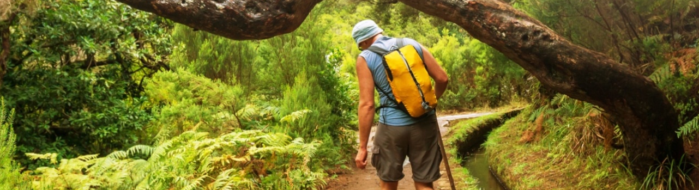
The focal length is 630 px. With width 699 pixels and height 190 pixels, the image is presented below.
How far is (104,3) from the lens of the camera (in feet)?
34.1

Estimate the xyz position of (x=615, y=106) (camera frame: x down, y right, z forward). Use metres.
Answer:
(0.11, 2.36, 5.80)

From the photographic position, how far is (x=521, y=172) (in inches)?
328

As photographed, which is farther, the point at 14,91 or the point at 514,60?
the point at 14,91

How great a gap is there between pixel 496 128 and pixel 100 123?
767cm

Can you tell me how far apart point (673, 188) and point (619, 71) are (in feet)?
4.58

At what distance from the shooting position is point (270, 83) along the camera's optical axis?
10388 millimetres

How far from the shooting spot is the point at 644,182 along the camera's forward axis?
6182 mm

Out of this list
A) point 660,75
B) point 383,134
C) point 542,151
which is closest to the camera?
point 383,134

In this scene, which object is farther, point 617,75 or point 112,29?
point 112,29

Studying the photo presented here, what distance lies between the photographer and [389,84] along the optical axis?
4.89 m

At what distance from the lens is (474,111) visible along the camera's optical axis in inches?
721

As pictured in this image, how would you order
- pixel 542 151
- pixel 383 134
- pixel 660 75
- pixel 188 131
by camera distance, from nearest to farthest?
pixel 383 134
pixel 660 75
pixel 188 131
pixel 542 151

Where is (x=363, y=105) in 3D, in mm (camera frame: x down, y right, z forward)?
(79, 106, 4844)

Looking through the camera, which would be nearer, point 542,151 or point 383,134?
point 383,134

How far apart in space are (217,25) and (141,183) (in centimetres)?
193

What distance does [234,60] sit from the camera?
995cm

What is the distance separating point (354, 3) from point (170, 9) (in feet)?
38.1

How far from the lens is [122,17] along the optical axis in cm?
1092

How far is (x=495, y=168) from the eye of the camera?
31.4ft

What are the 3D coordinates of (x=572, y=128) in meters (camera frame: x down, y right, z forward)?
(0.43, 2.85, 8.33)

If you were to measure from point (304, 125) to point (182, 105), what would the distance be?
1.78 metres

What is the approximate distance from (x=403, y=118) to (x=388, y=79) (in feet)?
1.11
